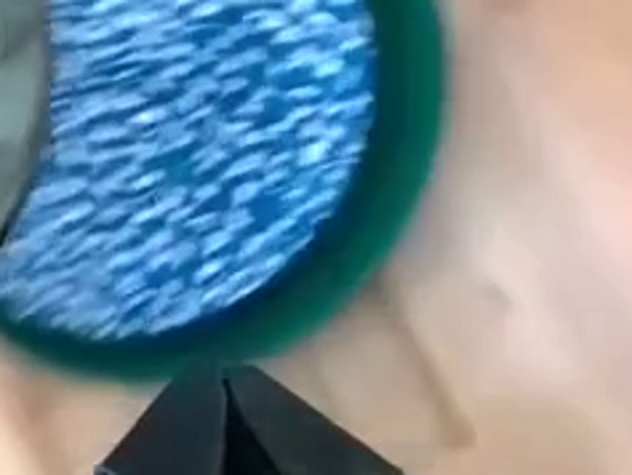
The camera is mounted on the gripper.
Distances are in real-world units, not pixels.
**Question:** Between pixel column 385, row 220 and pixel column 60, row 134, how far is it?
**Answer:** 0.147m.

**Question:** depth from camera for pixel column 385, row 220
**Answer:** 0.331m.

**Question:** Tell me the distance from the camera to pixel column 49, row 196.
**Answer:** 0.367m.

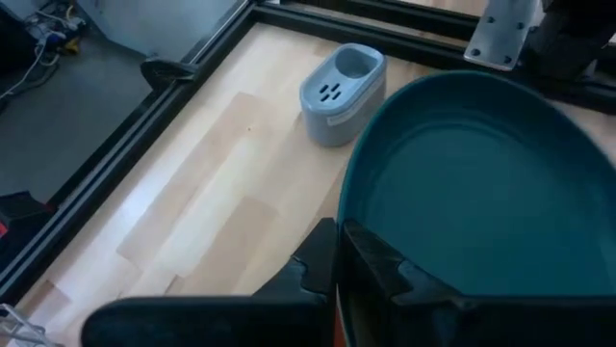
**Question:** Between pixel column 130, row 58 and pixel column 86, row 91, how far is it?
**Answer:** 0.299m.

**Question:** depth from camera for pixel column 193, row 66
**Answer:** 0.378m.

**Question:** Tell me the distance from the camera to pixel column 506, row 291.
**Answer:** 0.150m.

